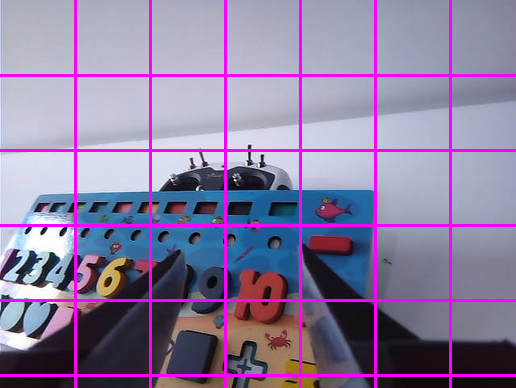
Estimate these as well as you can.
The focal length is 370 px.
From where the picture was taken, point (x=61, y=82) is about 71.2 cm away.
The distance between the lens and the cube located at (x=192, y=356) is 28.5 cm.
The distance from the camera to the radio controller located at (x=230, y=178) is 40.8 cm.
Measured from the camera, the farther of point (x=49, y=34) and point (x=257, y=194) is point (x=49, y=34).
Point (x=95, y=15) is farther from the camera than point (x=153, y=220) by 19.9 cm.
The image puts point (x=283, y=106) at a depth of 61.8 cm.
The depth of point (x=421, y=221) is 36.2 cm.
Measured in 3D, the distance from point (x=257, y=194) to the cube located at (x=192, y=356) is 14.9 cm.
